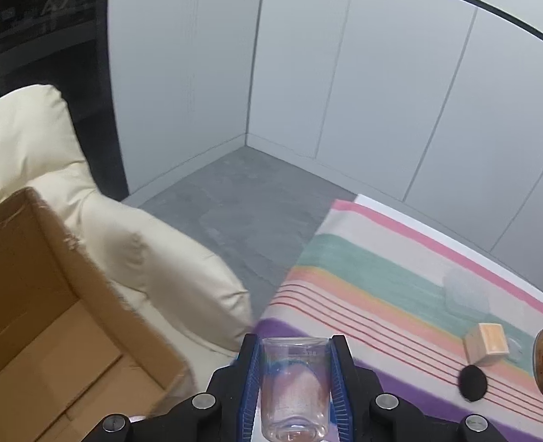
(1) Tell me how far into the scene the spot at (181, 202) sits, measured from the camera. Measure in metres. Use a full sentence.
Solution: The distance between the lens and the spot at (181, 202) is 1.25 m.
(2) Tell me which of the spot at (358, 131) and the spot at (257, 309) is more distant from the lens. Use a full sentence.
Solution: Between the spot at (257, 309) and the spot at (358, 131), the one that lies farther from the camera is the spot at (358, 131).
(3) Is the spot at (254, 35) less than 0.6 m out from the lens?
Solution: Nope.
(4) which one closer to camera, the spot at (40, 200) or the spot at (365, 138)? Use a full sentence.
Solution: When the spot at (40, 200) and the spot at (365, 138) are compared by distance to the camera, the closer is the spot at (40, 200).
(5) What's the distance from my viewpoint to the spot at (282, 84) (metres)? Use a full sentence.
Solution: Looking through the camera, the spot at (282, 84) is about 1.34 m away.
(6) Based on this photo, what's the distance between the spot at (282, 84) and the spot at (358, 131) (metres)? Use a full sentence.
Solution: The spot at (282, 84) and the spot at (358, 131) are 0.43 m apart.
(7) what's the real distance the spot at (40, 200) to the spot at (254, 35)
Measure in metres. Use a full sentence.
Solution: distance from the spot at (40, 200) to the spot at (254, 35) is roughly 1.35 m
